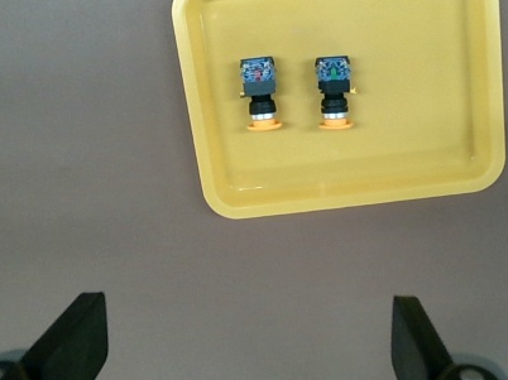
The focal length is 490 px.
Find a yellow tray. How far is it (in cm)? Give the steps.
Position in the image: (411, 167)
Endpoints: (187, 101), (502, 62)
Apparent span = √((502 - 187)² + (101 - 62)²) = 317 px
True span ≈ 33.5 cm
Distance = focal length × true span / apparent span = 490 × 33.5 / 317 = 51.8 cm
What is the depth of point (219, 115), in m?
0.554
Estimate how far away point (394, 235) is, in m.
0.576
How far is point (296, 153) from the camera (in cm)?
56.1
